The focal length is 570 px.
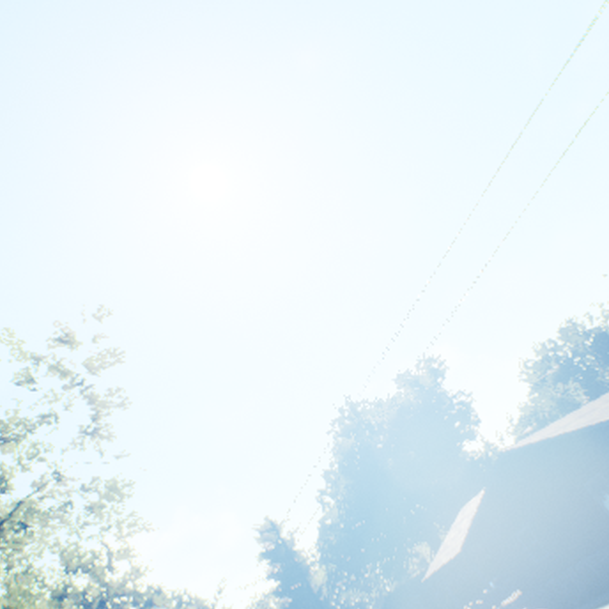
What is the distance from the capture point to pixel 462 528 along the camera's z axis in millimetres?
29658

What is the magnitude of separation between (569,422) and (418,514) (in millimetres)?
52721

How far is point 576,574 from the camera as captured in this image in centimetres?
1907

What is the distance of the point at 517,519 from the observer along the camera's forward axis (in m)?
24.2

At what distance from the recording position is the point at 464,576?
6789 centimetres

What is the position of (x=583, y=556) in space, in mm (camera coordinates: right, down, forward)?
(11952, 10800, 21624)

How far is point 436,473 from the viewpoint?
66932 millimetres

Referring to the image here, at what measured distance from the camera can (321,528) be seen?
7317 cm

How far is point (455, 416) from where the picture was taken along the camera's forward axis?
242 ft

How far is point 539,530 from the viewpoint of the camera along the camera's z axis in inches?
918

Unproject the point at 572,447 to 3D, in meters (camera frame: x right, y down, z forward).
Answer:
(11.07, 5.88, 21.45)

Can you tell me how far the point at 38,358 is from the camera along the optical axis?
22.4 meters

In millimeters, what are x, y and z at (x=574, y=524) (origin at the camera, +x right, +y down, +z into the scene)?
(11544, 9412, 21790)
